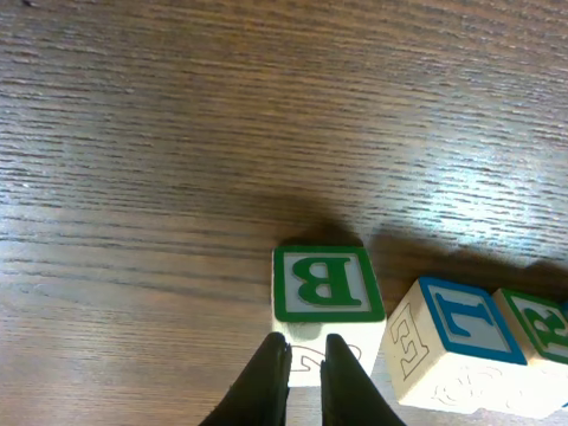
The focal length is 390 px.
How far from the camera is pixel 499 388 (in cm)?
11.6

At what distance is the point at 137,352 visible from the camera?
0.152 metres

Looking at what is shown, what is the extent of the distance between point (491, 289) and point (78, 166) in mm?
138

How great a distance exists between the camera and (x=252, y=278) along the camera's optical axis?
12.9 centimetres

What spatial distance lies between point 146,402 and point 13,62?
147 millimetres

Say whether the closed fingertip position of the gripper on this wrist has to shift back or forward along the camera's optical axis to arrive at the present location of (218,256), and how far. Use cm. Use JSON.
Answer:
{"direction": "forward", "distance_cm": 2.8}

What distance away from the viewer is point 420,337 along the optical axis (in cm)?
11.8

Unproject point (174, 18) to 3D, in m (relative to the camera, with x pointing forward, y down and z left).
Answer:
(0.083, -0.042, 0.023)

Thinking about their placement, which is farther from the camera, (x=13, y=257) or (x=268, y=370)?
(x=13, y=257)

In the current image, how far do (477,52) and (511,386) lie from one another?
0.100 metres

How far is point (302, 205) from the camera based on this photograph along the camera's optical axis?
0.112m

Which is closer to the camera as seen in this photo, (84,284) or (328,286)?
(328,286)

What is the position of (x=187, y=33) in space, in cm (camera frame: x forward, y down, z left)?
(8.4, -3.9, 2.1)

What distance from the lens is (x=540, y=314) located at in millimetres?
127

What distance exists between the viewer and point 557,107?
0.309 feet

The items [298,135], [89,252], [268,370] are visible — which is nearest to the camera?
[268,370]

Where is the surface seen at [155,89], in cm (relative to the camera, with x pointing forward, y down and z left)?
(9.1, -2.9, 3.0)

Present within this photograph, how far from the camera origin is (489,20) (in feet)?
0.270

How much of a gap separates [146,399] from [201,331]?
0.183 feet

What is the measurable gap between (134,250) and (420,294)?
0.303 feet

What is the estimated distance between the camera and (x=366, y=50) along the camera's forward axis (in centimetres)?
8.6

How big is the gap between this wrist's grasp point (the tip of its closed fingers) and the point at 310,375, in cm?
1.5

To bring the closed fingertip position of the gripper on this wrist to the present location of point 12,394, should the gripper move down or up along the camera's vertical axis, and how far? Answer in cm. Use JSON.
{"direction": "down", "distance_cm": 4.3}

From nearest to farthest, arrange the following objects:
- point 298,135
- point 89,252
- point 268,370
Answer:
point 268,370, point 298,135, point 89,252

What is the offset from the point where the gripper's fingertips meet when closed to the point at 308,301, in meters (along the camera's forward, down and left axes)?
(0.004, -0.012, -0.002)

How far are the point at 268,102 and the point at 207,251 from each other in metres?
0.052
